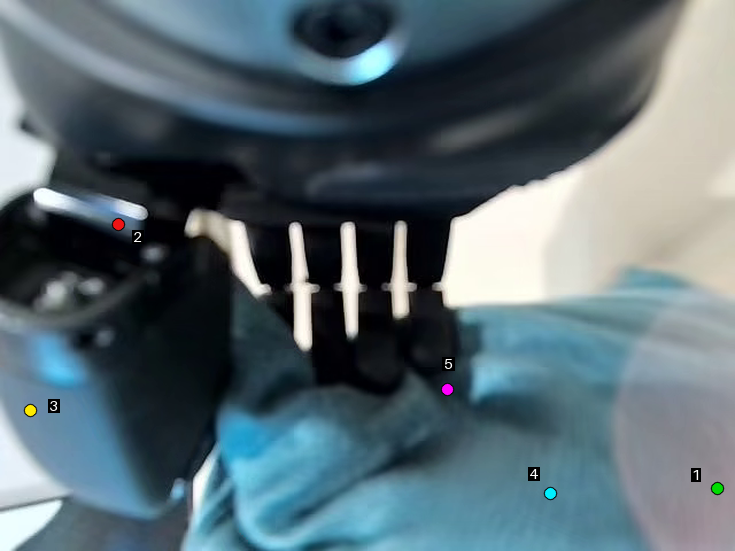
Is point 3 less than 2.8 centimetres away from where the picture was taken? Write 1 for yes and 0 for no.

0

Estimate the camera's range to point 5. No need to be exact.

12 centimetres.

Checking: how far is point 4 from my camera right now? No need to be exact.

11 centimetres.

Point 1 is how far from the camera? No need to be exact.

12 centimetres.

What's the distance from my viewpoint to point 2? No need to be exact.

6 centimetres.

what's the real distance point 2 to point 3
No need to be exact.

4 centimetres.

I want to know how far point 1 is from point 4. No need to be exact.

6 centimetres.

